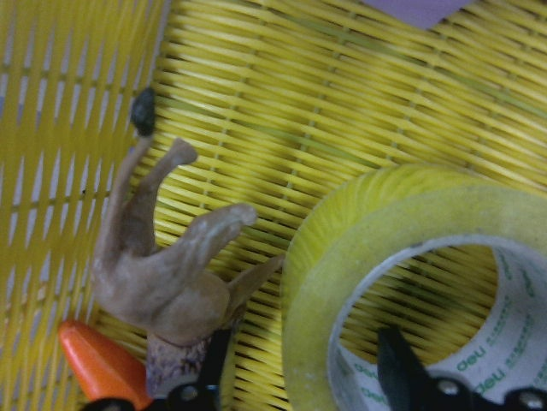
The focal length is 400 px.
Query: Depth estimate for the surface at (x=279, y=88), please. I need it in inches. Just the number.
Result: 6.2
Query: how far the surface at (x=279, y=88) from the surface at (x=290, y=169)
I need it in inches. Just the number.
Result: 1.3
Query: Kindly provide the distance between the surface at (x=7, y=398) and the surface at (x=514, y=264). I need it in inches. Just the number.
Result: 8.0
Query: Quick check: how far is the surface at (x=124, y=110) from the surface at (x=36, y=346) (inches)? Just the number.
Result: 3.9
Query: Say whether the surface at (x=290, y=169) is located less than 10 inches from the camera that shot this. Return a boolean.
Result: True
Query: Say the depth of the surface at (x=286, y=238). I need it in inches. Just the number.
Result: 6.8
